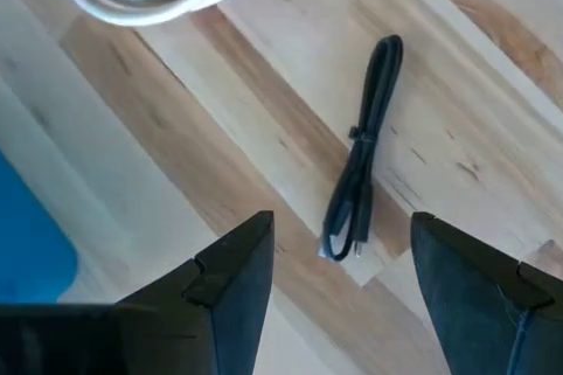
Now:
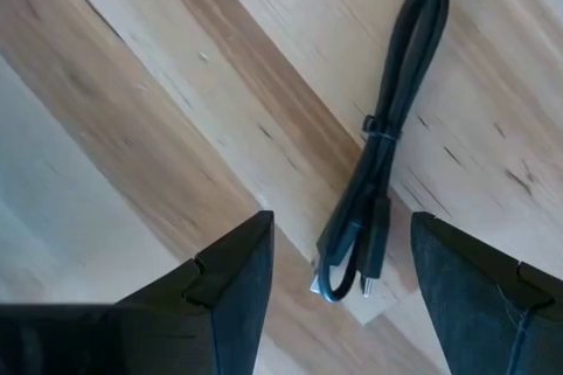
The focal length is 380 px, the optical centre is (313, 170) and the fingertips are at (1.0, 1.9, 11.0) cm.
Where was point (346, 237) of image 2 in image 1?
[340, 213]
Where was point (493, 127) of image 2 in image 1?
[445, 132]
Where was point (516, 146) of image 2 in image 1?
[463, 145]
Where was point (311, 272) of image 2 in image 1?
[318, 245]
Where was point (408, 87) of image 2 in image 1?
[379, 105]
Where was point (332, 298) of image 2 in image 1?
[334, 260]
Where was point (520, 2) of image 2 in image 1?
[453, 45]
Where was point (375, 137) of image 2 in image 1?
[359, 141]
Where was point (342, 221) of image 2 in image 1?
[338, 203]
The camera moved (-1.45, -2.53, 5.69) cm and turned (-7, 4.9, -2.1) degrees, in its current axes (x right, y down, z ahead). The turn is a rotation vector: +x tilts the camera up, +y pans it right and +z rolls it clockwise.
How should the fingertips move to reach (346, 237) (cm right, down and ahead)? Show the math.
Same point in image 1: (340, 213)
Lens distortion: small
With the camera's turn undone = (340, 213) rotated by (7, -4.9, 2.1) degrees = (307, 167)
Disparity in y = 167 - 237 = -70 px
Pixels from centre = 167 - 170 = -3 px
Depth = (focal length * move down - pixels from centre * move ahead) / disparity = (380 * (-2.53) - (-3) * 5.69) / (-70) = (-961.4 - (-17.07)) / (-70) = -944.33 / (-70) = 13.5 cm
Right of the camera = (x - centre x) * depth / focal length = (346 - 313) * 13.5 / 380 = 1.2 cm
Down from the camera = (y - centre y) * depth / focal length = (237 - 170) * 13.5 / 380 = 2.4 cm
Offset = (right, down, depth) - fingertips = (1.2, 2.4, 13.5) - (1.0, 1.9, 11.0) = (0.2, 0.5, 2.5) cm
Is that point where the fingertips would close? no
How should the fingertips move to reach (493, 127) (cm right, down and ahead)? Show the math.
Same point in image 1: (445, 132)
Lens distortion: small
With the camera's turn undone = (445, 132) rotated by (7, -4.9, 2.1) degrees = (414, 90)
Disparity in x = 414 - 493 = -79 px
Pixels from centre = 414 - 313 = 101 px
Depth = (focal length * move right - pixels from centre * move ahead) / disparity = (380 * (-1.45) - 101 * 5.69) / (-79) = (-551 - 574.69) / (-79) = -1125.69 / (-79) = 14.2 cm
Right of the camera = (x - centre x) * depth / focal length = (493 - 313) * 14.2 / 380 = 6.7 cm
Down from the camera = (y - centre y) * depth / focal length = (127 - 170) * 14.2 / 380 = -1.6 cm
Offset = (right, down, depth) - fingertips = (6.7, -1.6, 14.2) - (1.0, 1.9, 11.0) = (5.7, -3.5, 3.2) cm
Is that point where the fingertips would close? no
